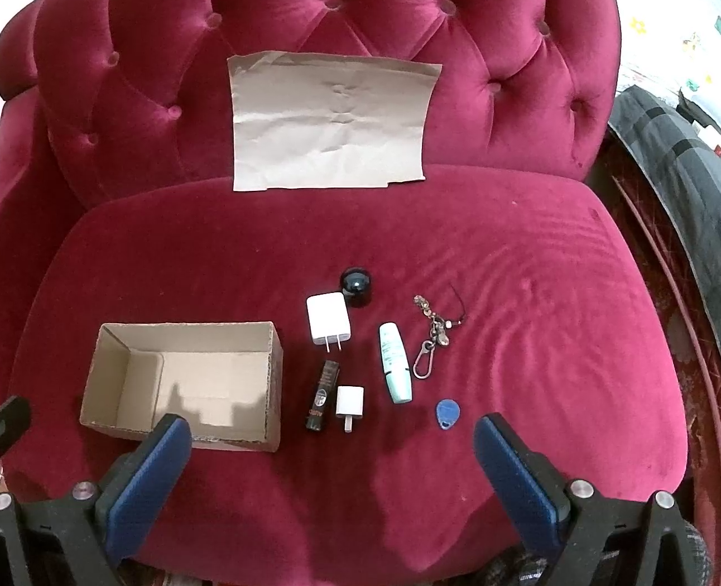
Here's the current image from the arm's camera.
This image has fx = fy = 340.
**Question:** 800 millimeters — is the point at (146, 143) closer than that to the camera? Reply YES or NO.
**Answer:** YES

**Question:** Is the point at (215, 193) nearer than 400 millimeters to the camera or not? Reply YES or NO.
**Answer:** NO

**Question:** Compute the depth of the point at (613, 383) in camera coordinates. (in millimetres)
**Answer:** 369 millimeters

